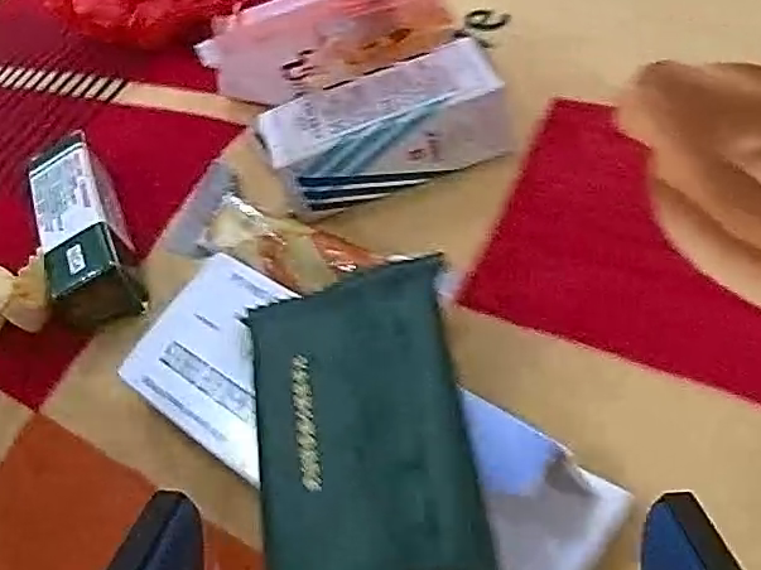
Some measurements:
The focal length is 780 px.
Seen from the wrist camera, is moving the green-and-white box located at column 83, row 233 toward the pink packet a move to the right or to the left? right
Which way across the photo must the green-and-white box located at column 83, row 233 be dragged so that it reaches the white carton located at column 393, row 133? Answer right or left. right
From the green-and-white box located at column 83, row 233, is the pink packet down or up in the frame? up
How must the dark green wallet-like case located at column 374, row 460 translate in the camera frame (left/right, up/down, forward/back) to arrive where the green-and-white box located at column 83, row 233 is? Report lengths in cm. 9.2 cm left, 5.2 cm up, 7.0 cm forward
